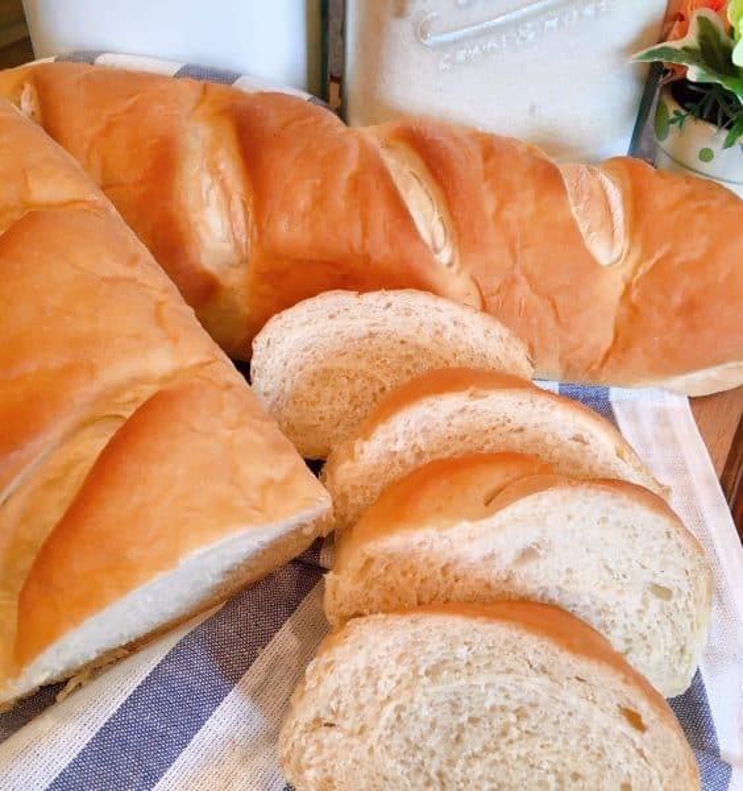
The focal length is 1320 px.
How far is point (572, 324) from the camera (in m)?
0.48
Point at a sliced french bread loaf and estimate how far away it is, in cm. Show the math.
Pixel: (477, 705)
Endpoints: (295, 698), (675, 721)
Apparent size = sqrt((675 - 295)**2 + (721 - 698)**2) = 381 px
Actual size ~ 10.5 cm
Distance = focal length * actual size / apparent size = 1320 * 10.5 / 381 = 36.4 cm
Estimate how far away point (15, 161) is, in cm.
43.9
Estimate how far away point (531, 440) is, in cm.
41.6
